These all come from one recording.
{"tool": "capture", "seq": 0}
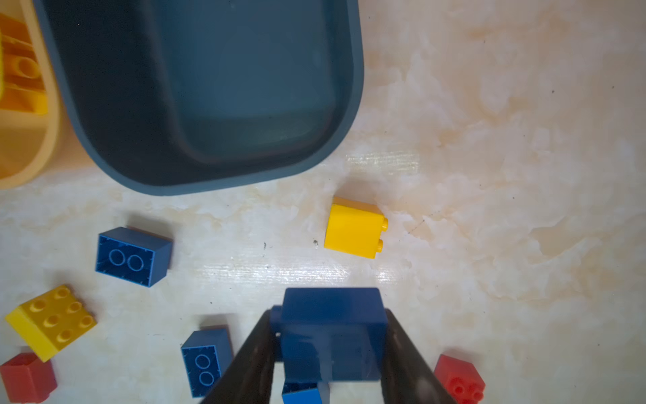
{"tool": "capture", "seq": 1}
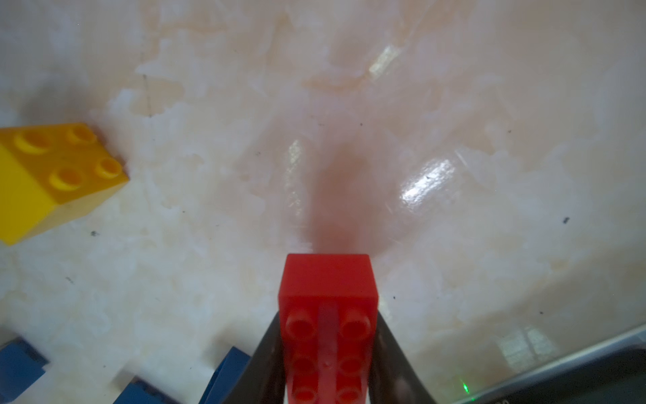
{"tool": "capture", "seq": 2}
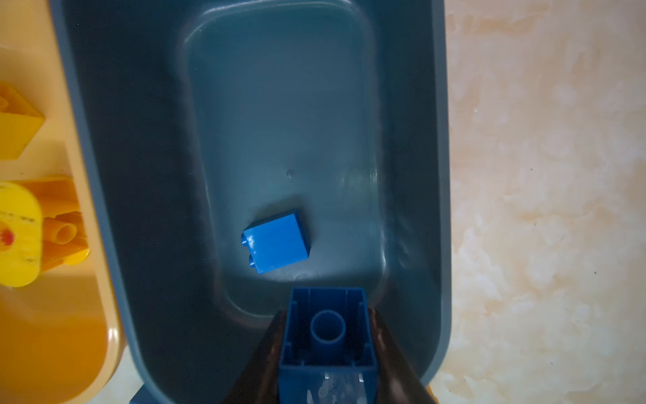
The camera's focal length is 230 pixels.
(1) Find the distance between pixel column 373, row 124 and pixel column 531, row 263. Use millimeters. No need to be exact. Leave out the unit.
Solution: 163
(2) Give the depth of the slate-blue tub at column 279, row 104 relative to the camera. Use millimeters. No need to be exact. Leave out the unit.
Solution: 160
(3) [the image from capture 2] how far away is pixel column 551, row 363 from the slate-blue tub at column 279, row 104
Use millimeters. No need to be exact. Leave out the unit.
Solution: 297
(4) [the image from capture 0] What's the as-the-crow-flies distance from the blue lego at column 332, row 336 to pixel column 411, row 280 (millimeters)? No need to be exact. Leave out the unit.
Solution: 144
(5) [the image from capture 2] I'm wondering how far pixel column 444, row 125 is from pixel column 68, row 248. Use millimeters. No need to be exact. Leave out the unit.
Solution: 247
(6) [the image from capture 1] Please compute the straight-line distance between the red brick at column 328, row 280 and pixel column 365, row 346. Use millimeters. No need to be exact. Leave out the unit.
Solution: 23
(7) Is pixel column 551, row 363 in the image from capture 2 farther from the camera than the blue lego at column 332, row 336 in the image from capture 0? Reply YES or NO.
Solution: YES
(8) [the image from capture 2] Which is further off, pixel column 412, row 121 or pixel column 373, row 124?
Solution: pixel column 373, row 124
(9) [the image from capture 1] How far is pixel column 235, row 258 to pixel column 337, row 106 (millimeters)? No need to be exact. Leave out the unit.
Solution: 93
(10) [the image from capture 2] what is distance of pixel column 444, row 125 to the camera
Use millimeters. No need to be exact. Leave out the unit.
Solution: 100
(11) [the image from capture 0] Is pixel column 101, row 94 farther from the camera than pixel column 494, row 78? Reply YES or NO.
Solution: NO
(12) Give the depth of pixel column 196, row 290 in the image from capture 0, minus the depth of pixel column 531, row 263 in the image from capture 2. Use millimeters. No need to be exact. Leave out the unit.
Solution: 32
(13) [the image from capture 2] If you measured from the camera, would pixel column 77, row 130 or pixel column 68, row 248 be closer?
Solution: pixel column 77, row 130
